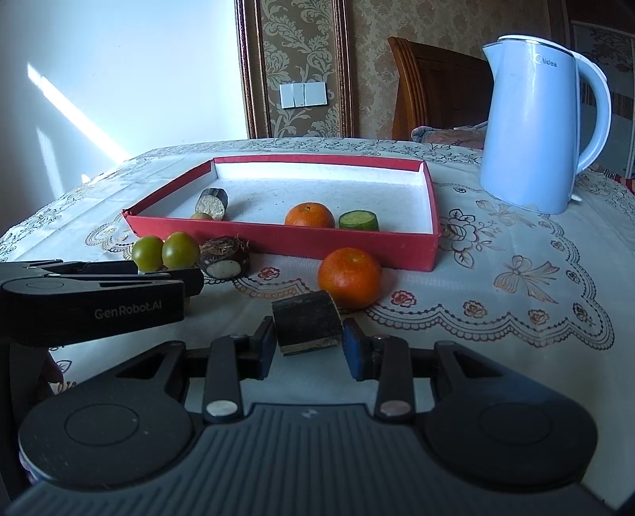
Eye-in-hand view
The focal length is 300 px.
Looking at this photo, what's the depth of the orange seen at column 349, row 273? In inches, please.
7.2 in or so.
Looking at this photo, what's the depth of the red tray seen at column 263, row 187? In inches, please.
15.3 in or so.
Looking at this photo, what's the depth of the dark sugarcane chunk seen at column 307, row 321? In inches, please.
5.3 in or so.
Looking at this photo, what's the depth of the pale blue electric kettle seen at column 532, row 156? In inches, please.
11.0 in or so.
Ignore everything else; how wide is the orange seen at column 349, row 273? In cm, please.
4.1 cm, roughly.
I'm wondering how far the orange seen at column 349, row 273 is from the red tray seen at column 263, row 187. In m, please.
roughly 0.246 m
